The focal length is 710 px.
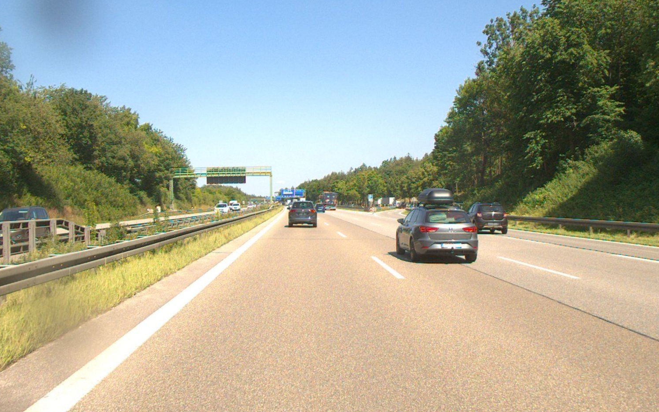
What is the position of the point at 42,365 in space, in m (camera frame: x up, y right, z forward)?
(-1.39, -2.63, 6.45)

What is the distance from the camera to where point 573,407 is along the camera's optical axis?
5373mm

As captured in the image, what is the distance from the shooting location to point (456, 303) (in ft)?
35.3

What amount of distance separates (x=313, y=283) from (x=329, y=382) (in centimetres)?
725

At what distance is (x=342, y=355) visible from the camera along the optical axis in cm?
704

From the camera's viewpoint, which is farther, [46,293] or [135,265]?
[135,265]

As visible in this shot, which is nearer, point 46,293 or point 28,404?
point 28,404

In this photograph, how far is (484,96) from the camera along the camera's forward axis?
76939 mm

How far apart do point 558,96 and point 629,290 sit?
1803 inches

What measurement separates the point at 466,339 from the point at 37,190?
258 feet

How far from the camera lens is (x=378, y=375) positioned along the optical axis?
623 cm

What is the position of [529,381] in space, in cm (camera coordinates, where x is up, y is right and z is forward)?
(-143, 172, 612)

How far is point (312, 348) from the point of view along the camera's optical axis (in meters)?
7.49

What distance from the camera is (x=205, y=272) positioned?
14.8 m

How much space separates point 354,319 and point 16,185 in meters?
69.1

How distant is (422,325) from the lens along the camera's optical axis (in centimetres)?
885

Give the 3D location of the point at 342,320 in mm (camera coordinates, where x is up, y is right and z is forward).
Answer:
(-1407, 170, 9118)

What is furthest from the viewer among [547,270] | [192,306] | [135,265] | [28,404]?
[547,270]

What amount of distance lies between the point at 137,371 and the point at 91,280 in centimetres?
461

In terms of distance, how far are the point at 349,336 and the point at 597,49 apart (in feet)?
188

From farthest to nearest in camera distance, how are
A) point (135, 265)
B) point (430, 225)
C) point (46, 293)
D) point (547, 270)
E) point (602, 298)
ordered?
point (430, 225) → point (547, 270) → point (135, 265) → point (602, 298) → point (46, 293)

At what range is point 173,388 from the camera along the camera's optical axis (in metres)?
5.74
